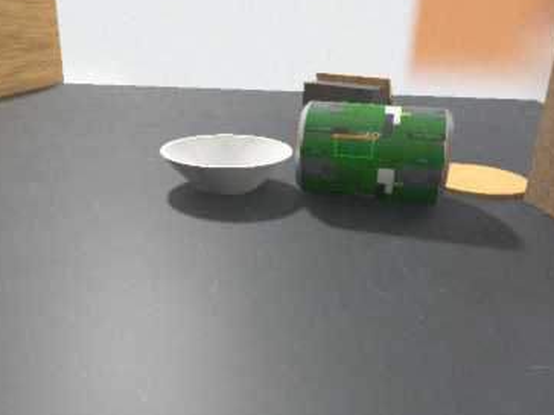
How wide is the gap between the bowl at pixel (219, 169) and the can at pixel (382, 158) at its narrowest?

0.7 cm

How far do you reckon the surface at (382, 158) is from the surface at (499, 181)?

14.6 cm

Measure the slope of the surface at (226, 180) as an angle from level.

47°

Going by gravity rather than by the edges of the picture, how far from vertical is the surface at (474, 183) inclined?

90°

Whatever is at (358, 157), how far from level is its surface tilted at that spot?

84°

